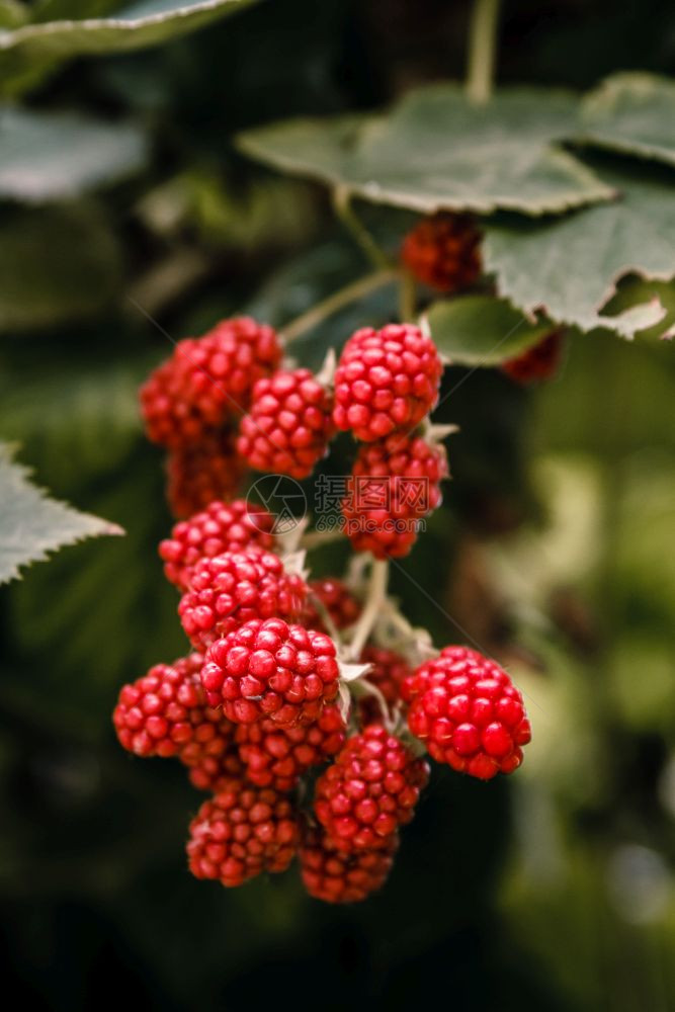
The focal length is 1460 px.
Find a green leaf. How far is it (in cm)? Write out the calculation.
Location: (441, 154)
Endpoints: (238, 142), (611, 190)
Apparent size = √((611 − 238)² + (190 − 142)²) = 376 px
Physical size ≈ 7.4 cm
Depth = focal length × physical size ÷ apparent size = 1460 × 7.4 ÷ 376 = 28.7 cm
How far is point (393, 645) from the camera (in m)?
0.243
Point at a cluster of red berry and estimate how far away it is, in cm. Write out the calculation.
Location: (304, 626)
Endpoints: (267, 327), (324, 898)
Apparent size = √((324 − 267)² + (898 − 327)²) = 574 px
Physical size ≈ 8.8 cm
Depth = focal length × physical size ÷ apparent size = 1460 × 8.8 ÷ 574 = 22.4 cm
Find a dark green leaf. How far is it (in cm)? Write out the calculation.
Location: (482, 330)
Endpoints: (428, 325), (549, 332)
Apparent size = √((549 − 428)² + (332 − 325)²) = 121 px
Physical size ≈ 2.1 cm
Depth = focal length × physical size ÷ apparent size = 1460 × 2.1 ÷ 121 = 25.3 cm
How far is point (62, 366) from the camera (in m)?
0.340
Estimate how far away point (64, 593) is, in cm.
33.9
